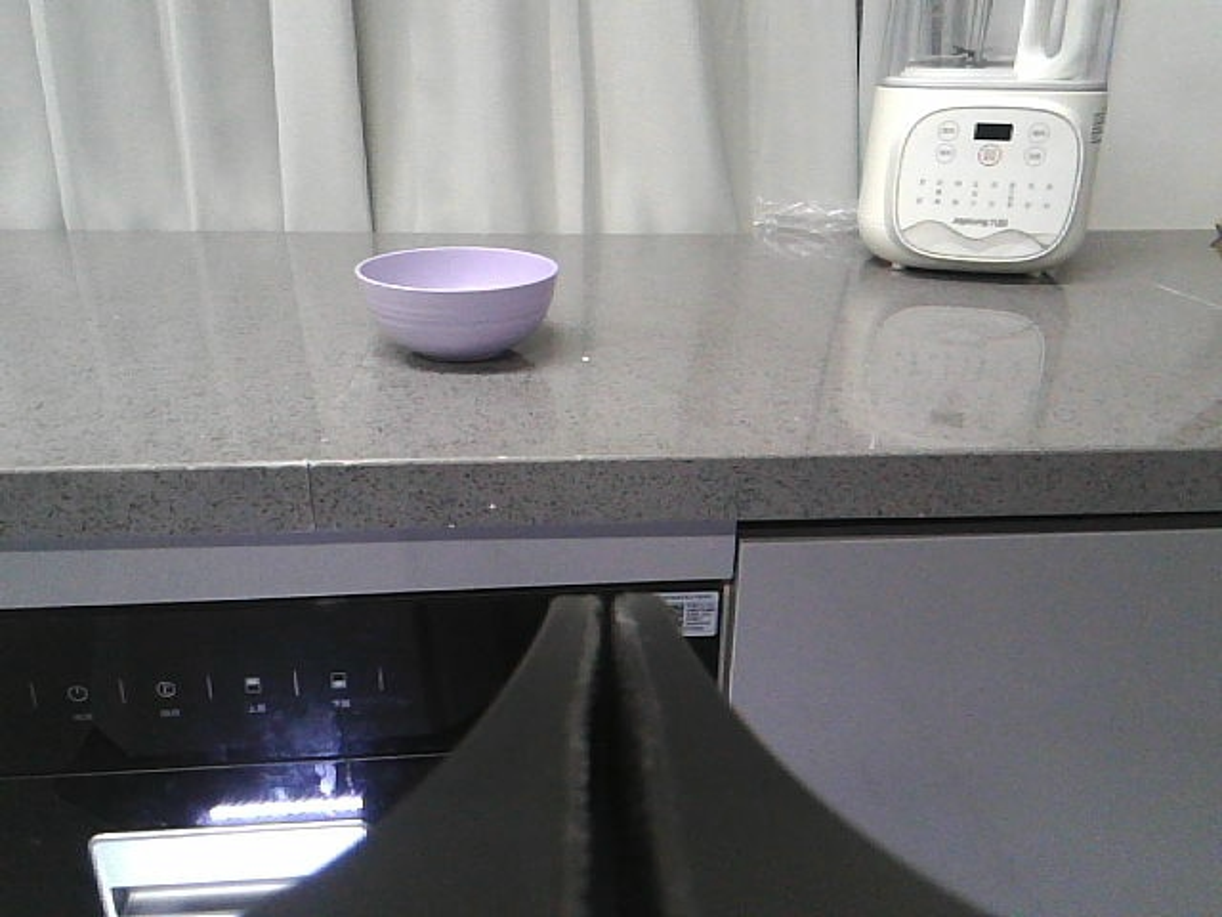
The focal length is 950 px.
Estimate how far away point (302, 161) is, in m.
1.038
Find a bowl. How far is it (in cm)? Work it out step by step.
Position in the image: (451, 300)
Endpoints: (367, 303), (548, 303)
Apparent span = 548 - 367 = 181 px
Actual span: about 11.5 cm
Distance = focal length * actual span / apparent span = 950 * 11.5 / 181 = 60.4 cm
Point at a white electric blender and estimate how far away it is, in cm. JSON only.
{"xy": [990, 96], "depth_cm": 81.9}
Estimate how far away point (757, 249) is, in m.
1.013
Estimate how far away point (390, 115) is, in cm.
105.0
